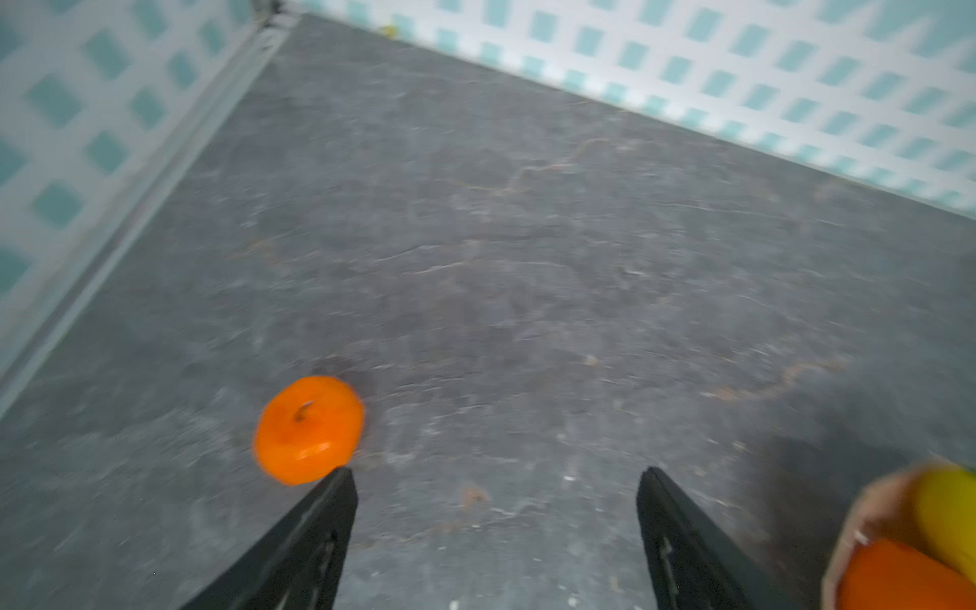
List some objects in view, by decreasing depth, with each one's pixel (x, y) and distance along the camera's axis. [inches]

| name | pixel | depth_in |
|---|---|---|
| cardboard bowl | [883, 508] | 9.6 |
| orange fruit | [312, 428] | 8.1 |

